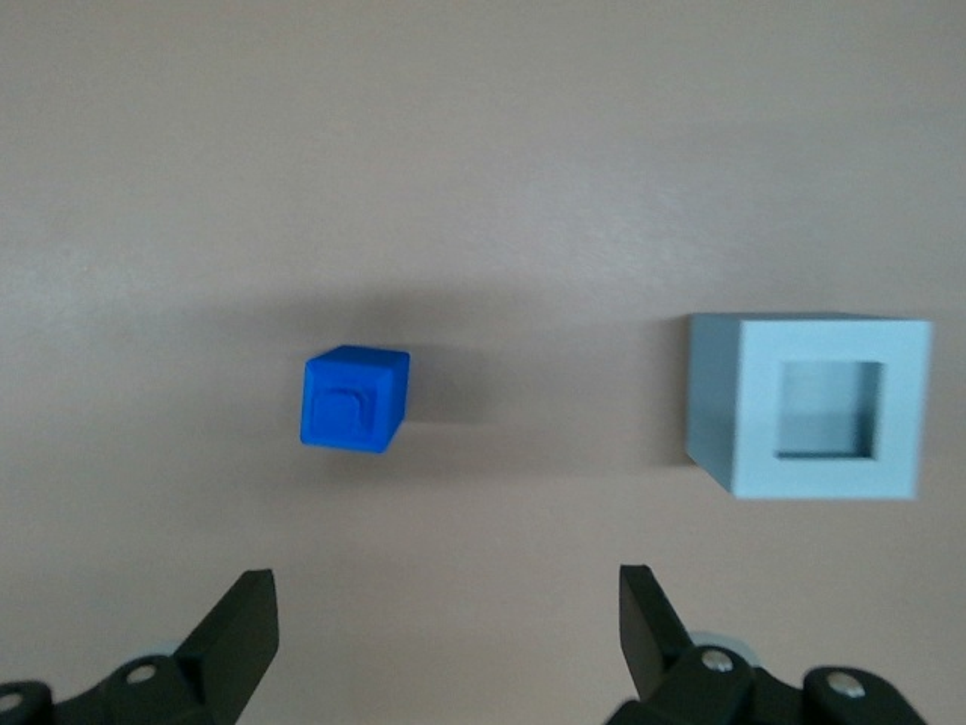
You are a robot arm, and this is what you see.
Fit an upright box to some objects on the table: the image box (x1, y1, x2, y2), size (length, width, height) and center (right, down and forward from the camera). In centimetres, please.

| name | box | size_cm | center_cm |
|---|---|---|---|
| blue cube | [300, 346, 409, 453] | [4.9, 4.8, 7.5] | [-6.8, 1.7, 33.6] |
| light blue box | [687, 313, 931, 498] | [10.0, 9.3, 7.9] | [17.3, 1.9, 32.7] |

